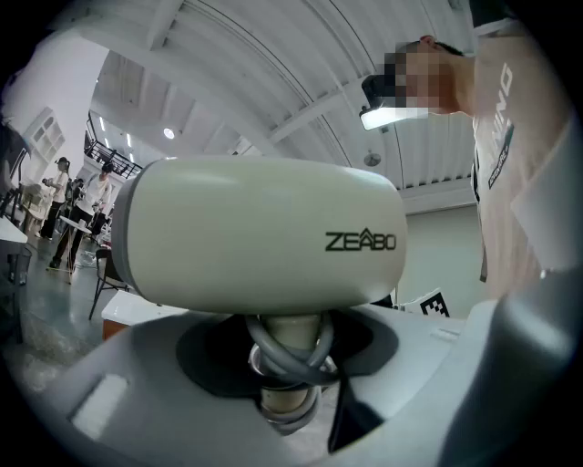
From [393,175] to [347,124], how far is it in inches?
48.00

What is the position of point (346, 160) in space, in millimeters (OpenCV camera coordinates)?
(873, -1066, 1881)

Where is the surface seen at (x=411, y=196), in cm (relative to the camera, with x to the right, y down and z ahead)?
(224.0, -62.9, 200.3)

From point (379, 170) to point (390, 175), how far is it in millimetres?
251

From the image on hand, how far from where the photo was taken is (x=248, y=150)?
4.92 m

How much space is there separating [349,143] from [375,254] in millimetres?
2102

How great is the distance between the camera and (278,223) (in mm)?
57

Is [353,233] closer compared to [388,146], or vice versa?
[353,233]

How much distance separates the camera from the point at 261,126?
1496 millimetres

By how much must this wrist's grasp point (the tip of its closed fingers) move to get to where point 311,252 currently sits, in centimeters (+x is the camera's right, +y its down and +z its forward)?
(0.1, -4.4, -5.2)

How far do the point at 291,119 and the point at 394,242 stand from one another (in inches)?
71.73

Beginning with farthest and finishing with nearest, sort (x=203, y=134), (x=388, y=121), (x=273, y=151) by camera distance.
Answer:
(x=203, y=134) → (x=273, y=151) → (x=388, y=121)

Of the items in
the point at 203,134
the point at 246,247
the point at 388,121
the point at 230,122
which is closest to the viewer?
the point at 246,247

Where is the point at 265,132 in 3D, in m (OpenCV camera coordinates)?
(-0.307, -1.263, 1.539)

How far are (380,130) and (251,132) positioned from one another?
1592 millimetres

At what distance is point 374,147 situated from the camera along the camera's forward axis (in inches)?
60.70

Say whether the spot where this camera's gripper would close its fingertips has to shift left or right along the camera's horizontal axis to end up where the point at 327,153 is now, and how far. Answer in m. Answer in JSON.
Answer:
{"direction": "right", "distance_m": 0.555}

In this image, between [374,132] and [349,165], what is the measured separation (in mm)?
658

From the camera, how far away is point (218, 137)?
200.35 inches

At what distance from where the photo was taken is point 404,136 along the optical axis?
48.96 inches

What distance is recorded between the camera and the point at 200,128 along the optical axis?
15.257 ft

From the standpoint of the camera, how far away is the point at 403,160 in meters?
1.57

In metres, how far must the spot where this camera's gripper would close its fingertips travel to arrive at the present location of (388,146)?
2.24

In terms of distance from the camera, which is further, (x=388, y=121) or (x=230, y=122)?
(x=230, y=122)

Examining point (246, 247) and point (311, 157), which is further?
point (311, 157)

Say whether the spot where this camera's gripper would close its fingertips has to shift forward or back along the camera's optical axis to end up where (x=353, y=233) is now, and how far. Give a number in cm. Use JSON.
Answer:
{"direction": "back", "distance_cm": 5.0}

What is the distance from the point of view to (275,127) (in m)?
1.58
